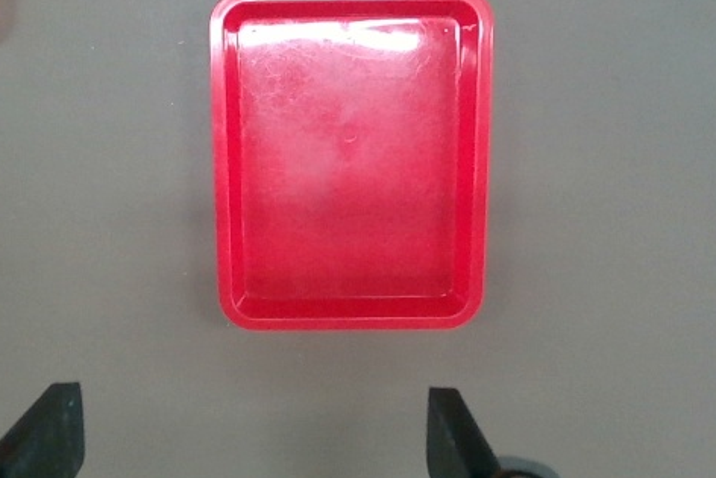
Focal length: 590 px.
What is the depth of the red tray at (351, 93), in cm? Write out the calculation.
Real span ~ 26.3 cm
Opposite edges: (214, 157), (486, 157)
Span in the image = 486 - 214 = 272 px
Distance = focal length * real span / span in the image = 590 * 26.3 / 272 = 57.0 cm
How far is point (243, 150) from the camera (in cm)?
59.2
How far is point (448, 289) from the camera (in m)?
0.614
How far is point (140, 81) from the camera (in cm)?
58.4
